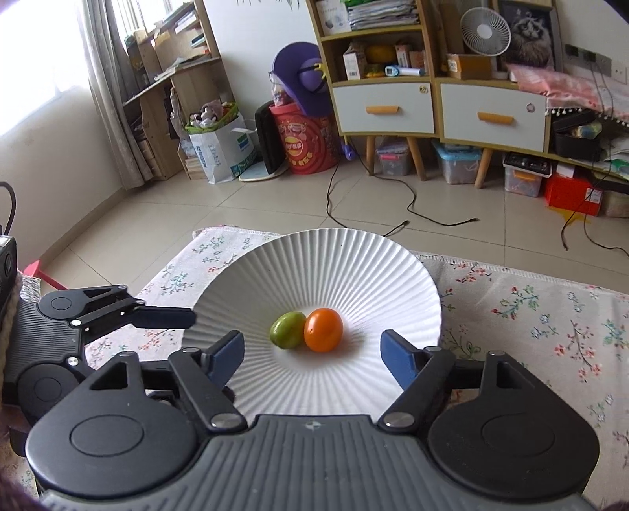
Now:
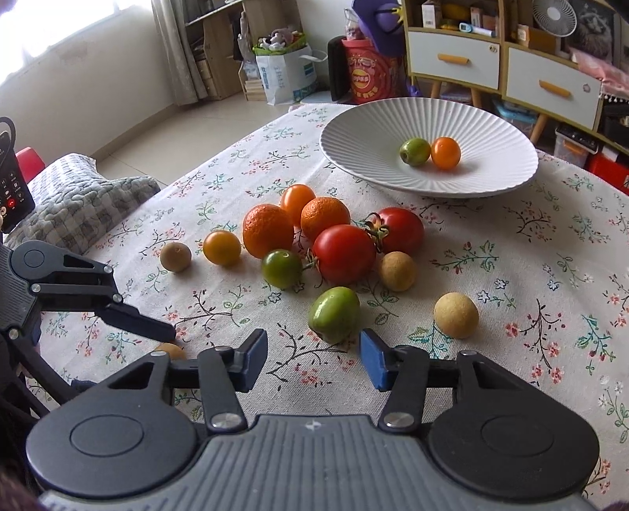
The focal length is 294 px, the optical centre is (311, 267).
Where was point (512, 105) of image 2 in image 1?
[452, 145]
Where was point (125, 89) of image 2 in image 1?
[73, 177]
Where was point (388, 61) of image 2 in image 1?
[318, 122]
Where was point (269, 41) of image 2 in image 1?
[200, 118]
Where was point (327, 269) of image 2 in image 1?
hidden
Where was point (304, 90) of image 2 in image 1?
[241, 164]
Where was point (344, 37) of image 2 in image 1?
[272, 103]
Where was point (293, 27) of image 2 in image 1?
[224, 95]
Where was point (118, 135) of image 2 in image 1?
[73, 225]
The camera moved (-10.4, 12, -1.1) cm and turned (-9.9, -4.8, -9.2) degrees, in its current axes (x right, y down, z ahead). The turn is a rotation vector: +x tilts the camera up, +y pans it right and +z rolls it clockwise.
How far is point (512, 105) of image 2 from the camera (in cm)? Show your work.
Match in image 1: (452, 145)
Lens distortion: too large to triangulate
Depth by eye ≈ 78.7 cm
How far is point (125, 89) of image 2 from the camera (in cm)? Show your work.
Match in image 1: (73, 177)
Lens distortion: too large to triangulate
Depth by eye ≈ 150.6 cm
